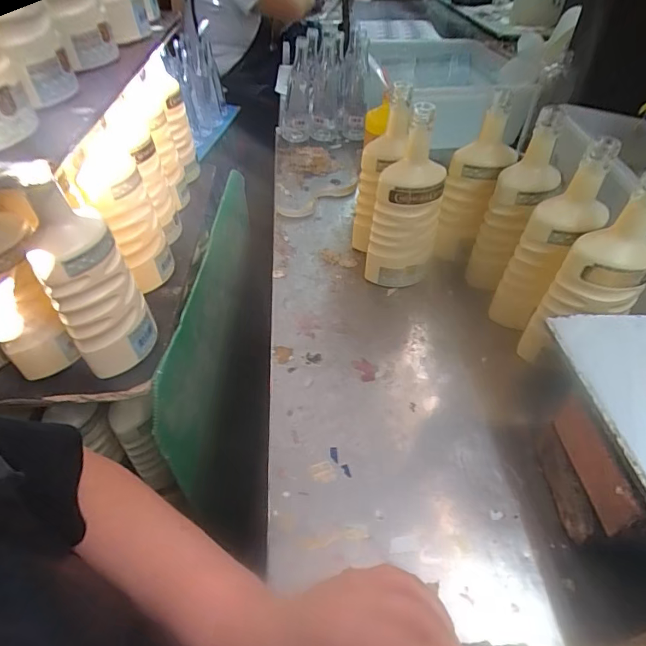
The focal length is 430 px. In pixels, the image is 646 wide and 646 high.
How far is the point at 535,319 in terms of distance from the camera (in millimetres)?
551

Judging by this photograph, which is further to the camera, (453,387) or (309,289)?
(309,289)

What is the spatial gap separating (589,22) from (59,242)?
1015mm

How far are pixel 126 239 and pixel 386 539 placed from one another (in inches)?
18.34

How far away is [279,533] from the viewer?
1.335ft

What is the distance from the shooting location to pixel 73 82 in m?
0.423

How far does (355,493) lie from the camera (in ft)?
1.446

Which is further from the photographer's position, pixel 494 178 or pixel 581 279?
pixel 494 178

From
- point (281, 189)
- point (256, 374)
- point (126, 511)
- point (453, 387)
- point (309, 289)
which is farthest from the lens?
point (281, 189)

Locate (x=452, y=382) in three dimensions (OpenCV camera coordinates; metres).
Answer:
(0.165, 0.076, 0.553)

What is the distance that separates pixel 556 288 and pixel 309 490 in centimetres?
36.1

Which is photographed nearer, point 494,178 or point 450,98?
point 494,178

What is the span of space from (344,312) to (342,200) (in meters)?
0.314

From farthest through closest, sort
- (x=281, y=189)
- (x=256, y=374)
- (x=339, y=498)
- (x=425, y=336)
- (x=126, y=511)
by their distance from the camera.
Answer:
(x=281, y=189) > (x=256, y=374) > (x=425, y=336) > (x=339, y=498) > (x=126, y=511)

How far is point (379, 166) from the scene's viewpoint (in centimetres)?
62.9

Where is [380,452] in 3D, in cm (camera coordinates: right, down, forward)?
(6.3, 14.2, 47.5)

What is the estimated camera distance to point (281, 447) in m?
0.472

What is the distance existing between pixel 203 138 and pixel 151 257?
667 mm

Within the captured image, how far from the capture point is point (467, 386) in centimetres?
55.0

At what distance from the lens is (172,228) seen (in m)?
0.682

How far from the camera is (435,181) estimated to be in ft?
1.880

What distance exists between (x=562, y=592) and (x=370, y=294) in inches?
16.68

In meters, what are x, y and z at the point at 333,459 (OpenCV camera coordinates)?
(0.011, 0.147, 0.465)
